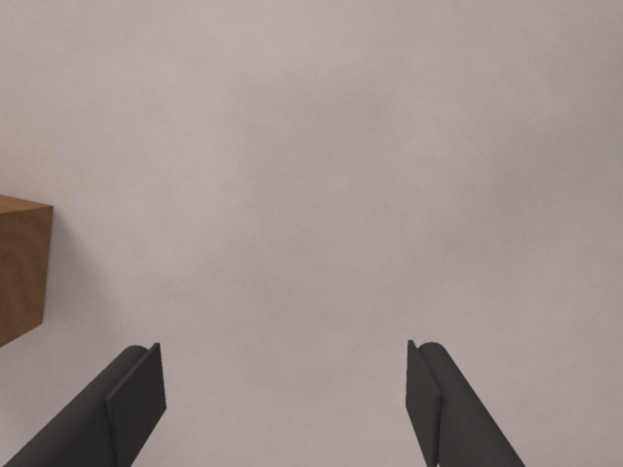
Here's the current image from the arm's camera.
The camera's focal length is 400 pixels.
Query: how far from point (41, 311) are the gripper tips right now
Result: 10.8 cm
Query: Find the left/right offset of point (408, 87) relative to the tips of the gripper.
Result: 4.1 cm right
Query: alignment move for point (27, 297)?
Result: 9.5 cm left, 1.0 cm up
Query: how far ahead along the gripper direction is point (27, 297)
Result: 3.6 cm
